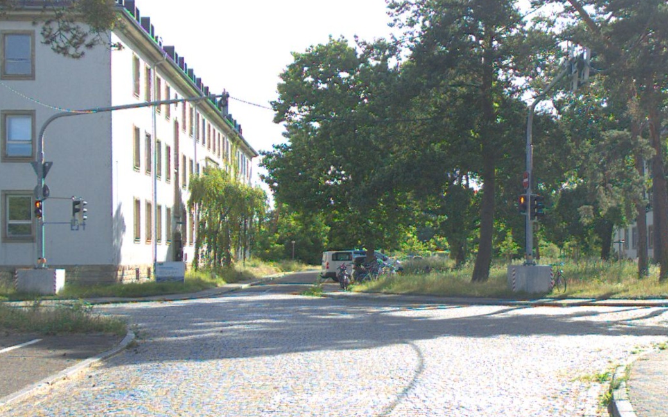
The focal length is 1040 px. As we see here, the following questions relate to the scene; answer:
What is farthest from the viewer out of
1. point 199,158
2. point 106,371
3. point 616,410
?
point 199,158

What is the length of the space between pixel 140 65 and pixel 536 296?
2745 cm

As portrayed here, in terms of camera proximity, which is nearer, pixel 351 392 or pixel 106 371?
pixel 351 392

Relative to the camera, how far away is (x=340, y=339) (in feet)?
61.0

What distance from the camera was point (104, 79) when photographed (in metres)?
48.0

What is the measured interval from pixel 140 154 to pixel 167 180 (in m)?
7.59

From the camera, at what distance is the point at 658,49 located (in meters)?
34.9

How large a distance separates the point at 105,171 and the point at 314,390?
123ft

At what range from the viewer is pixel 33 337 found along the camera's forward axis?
62.0ft

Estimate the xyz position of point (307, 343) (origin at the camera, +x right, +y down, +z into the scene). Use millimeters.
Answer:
(-463, 2234, 18008)

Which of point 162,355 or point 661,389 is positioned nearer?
point 661,389

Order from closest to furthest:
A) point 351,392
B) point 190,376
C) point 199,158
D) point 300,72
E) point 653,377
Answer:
1. point 351,392
2. point 653,377
3. point 190,376
4. point 300,72
5. point 199,158

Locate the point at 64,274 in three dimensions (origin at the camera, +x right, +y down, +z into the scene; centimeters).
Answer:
(-994, 234, 3904)

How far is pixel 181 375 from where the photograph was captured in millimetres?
13689

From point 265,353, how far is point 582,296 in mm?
20573

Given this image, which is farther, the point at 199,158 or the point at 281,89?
the point at 199,158

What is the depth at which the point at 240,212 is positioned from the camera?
66191mm

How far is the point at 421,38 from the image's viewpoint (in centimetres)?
4130

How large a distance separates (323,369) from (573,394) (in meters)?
3.59

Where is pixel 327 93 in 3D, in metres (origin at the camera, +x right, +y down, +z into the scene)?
(-0.33, -5.94, 56.46)

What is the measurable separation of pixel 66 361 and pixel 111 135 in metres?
33.3

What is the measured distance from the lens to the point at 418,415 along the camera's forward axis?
9.91 meters

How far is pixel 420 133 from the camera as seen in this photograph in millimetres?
44169
